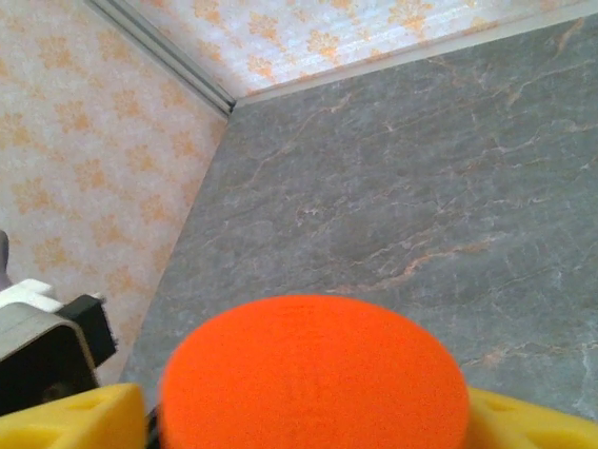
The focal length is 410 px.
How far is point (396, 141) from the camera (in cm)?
48.7
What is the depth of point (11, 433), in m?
0.069
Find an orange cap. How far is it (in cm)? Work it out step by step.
Position in the image: (302, 399)
Edges: (161, 400), (466, 400)
Apparent size = 466 − 161 = 305 px
True size ≈ 4.9 cm
Distance = focal length × true size / apparent size = 410 × 4.9 / 305 = 6.6 cm
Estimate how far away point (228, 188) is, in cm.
68.2
